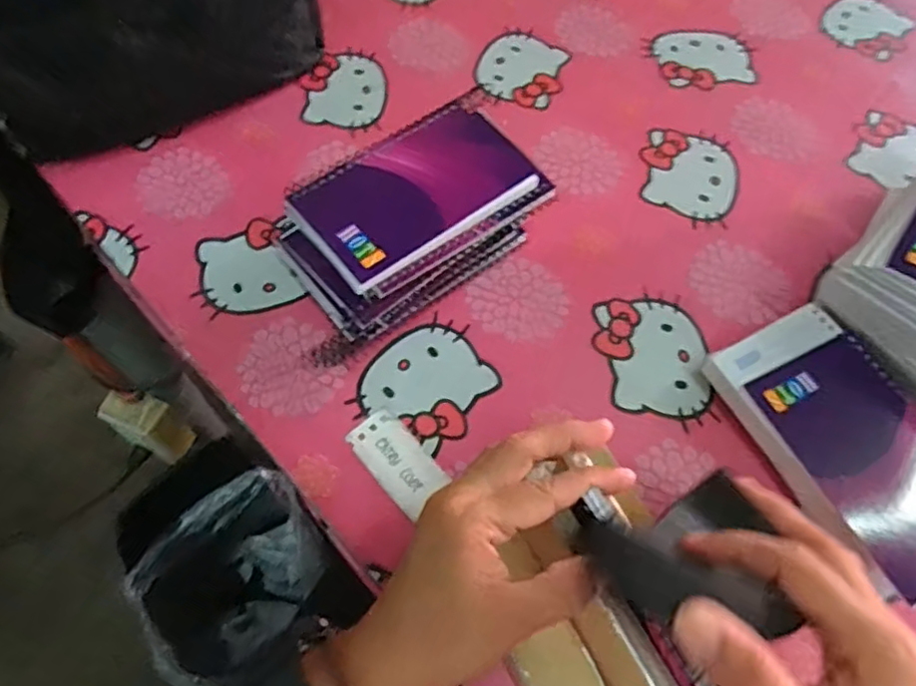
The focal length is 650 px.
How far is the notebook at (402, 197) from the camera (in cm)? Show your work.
Edge pixels: (319, 251), (512, 143)
True size ≈ 13.5 cm
Size in pixels = √((512 - 319)² + (251 - 143)²) = 221 px
Depth = focal length × true size / size in pixels = 650 × 13.5 / 221 = 39.7 cm
